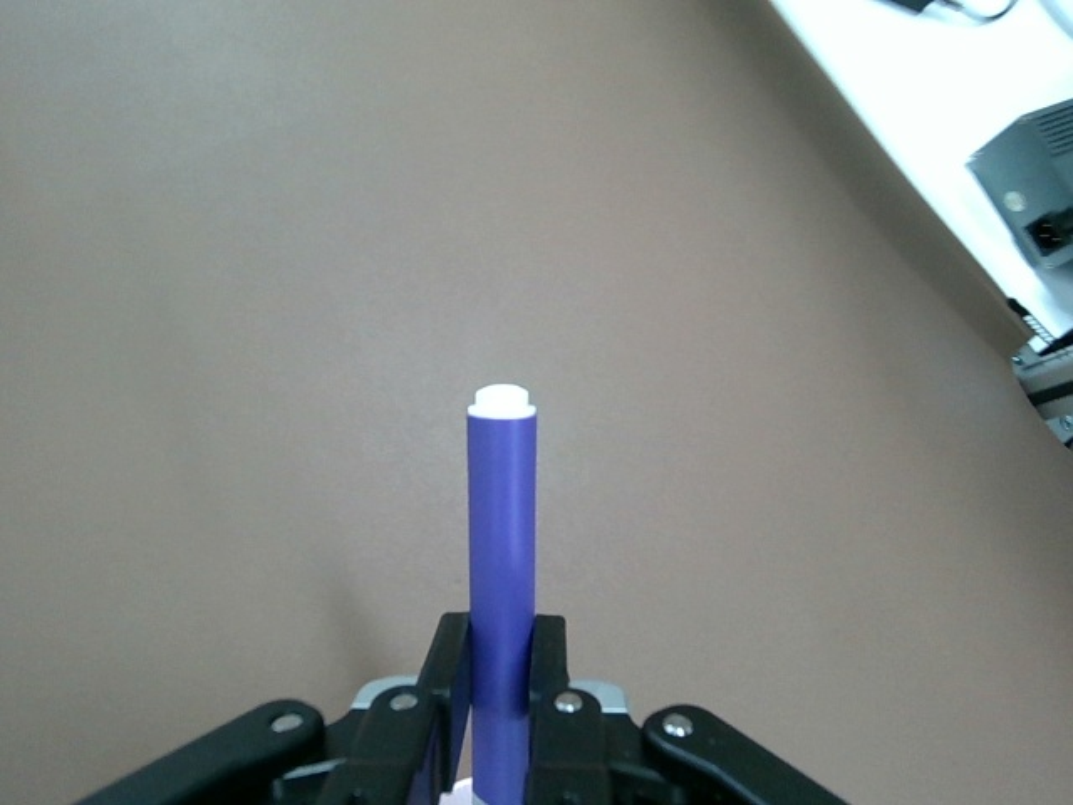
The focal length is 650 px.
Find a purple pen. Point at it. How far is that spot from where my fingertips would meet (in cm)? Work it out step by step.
Where the fingertips would meet: at (500, 655), depth ≈ 16.4 cm
Purple pen: at (500, 418), depth ≈ 14.2 cm
Forward = object depth - fingertip depth = 14.2 - 16.4 = -2.2 cm
Right of the fingertips ≈ 0.1 cm
Down from the fingertips ≈ -6.0 cm
Straight-line distance = sqrt(forward^2 + right^2 + down^2) = sqrt((-2.2)^2 + 0.1^2 + (-6.0)^2) = 6.4 cm
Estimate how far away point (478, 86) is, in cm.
46.7
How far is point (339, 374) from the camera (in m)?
0.384
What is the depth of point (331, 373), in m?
0.384
